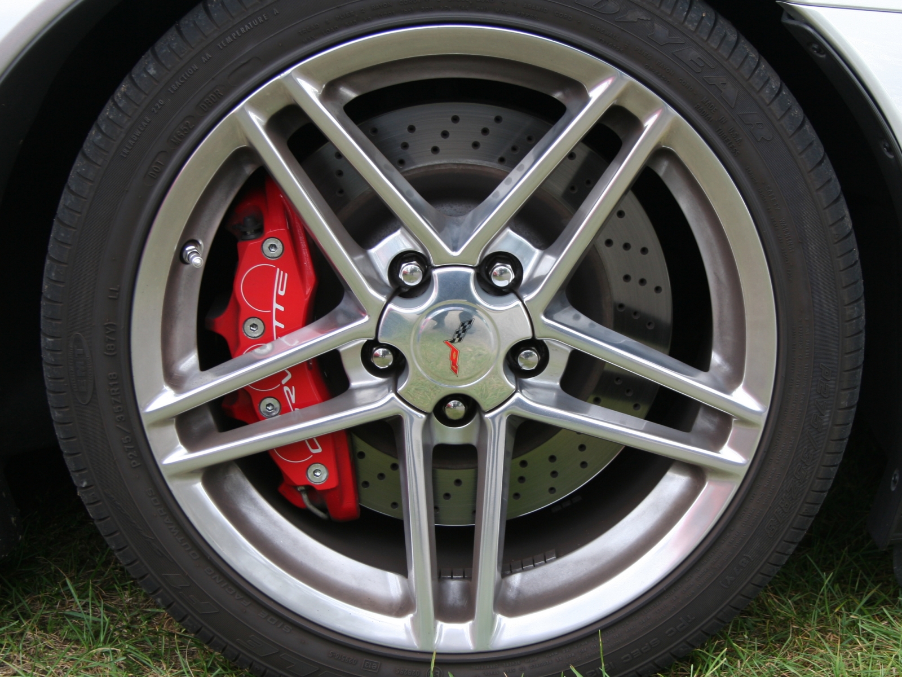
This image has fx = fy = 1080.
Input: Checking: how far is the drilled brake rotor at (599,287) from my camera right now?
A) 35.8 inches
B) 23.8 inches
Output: A) 35.8 inches
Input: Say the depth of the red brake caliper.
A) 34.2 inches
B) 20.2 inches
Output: A) 34.2 inches
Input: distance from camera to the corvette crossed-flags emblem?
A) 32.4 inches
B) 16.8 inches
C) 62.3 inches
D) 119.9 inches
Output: A) 32.4 inches
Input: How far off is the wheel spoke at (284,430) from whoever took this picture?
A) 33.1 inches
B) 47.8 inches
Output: A) 33.1 inches
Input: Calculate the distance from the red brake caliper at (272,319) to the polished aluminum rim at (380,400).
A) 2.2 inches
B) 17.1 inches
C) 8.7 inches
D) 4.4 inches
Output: D) 4.4 inches
